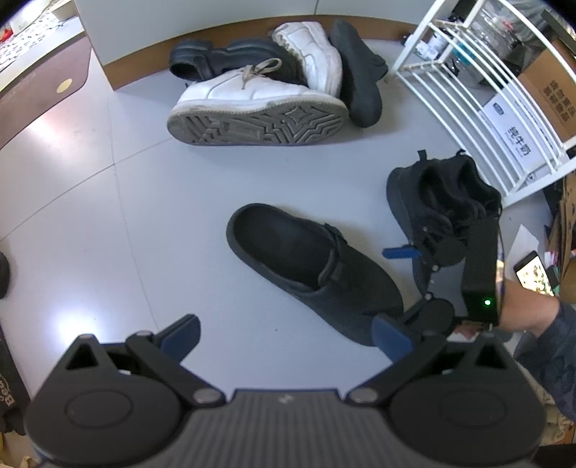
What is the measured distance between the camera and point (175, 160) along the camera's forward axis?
0.42 m

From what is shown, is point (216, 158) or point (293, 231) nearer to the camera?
point (293, 231)

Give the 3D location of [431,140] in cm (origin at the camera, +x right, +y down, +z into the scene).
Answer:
(33.6, -26.3, 51.2)

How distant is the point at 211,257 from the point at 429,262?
1.016ft

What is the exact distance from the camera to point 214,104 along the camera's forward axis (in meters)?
0.36

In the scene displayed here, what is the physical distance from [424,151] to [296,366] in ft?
1.32

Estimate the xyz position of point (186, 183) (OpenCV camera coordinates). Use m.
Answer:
(-0.170, -0.120, 0.416)

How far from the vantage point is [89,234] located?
1.233 feet

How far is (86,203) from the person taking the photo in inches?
15.14

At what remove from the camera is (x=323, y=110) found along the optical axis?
1.203 feet

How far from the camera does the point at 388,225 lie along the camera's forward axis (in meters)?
0.45

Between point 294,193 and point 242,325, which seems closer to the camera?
point 242,325

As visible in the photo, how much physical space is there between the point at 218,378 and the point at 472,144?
2.578 feet

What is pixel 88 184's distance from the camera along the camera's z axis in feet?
1.28

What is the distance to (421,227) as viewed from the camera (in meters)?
0.38

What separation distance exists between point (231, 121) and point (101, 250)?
0.30 metres

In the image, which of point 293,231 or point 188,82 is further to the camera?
point 188,82
